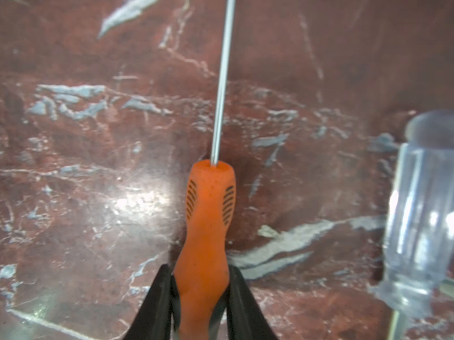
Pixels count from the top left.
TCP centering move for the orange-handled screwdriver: 0.1 centimetres to the left, 2.4 centimetres up
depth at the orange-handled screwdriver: 7.1 centimetres
